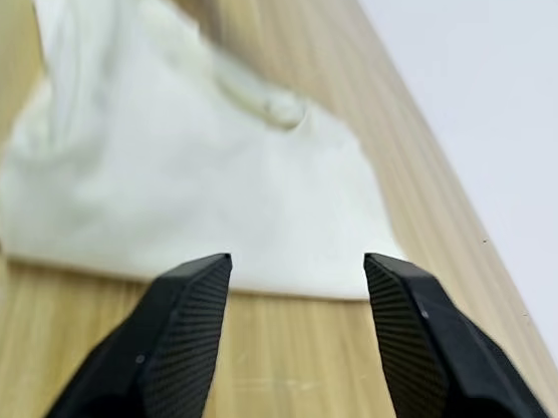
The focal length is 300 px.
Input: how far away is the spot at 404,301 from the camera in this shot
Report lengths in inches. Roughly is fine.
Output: 3 inches.
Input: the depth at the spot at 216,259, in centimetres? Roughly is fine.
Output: 9 centimetres.
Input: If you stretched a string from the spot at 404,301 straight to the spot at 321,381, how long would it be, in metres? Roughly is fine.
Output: 0.16 metres.
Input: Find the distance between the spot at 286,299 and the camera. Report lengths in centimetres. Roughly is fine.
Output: 21 centimetres.
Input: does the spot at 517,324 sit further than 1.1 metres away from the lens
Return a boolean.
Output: False
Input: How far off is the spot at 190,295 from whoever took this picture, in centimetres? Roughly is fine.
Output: 7 centimetres.
